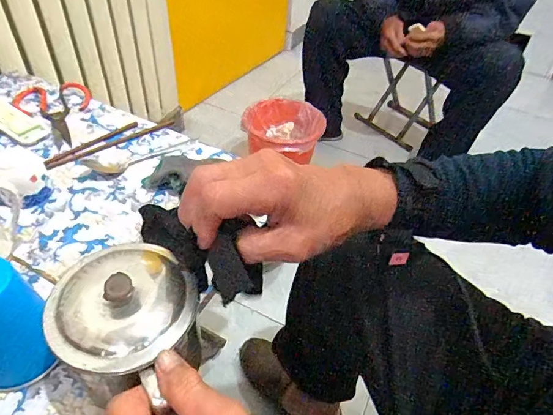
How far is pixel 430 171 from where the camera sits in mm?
357

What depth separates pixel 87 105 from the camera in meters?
0.68

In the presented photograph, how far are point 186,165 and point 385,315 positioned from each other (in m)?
0.34

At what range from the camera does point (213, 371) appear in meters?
0.88

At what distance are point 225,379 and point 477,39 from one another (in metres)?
1.21

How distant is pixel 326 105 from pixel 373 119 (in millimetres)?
270

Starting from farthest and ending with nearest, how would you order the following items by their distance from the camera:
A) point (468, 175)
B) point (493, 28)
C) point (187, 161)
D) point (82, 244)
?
point (493, 28) > point (187, 161) > point (82, 244) > point (468, 175)

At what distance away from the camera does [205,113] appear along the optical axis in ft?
5.46

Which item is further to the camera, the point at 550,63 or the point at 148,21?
the point at 550,63

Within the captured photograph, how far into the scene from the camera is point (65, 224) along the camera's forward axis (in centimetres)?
49.2

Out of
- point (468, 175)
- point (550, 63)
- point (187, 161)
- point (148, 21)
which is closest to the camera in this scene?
point (468, 175)

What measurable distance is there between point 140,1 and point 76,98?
19.02 inches

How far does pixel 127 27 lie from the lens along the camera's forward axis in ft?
3.43

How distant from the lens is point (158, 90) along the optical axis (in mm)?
1232

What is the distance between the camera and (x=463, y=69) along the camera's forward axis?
1.32m

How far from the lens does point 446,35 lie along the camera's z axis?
1.21m

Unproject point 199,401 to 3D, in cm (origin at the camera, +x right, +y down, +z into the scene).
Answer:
(-4.9, 12.4, 25.3)

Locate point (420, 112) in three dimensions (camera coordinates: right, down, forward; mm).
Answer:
(631, -414, 1738)

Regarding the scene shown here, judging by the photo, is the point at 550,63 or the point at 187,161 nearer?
the point at 187,161

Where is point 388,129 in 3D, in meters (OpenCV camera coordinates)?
(0.480, -0.334, 1.696)

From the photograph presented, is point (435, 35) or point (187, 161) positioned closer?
point (187, 161)

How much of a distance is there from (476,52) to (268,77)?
946 mm

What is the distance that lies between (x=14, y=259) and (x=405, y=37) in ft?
3.86
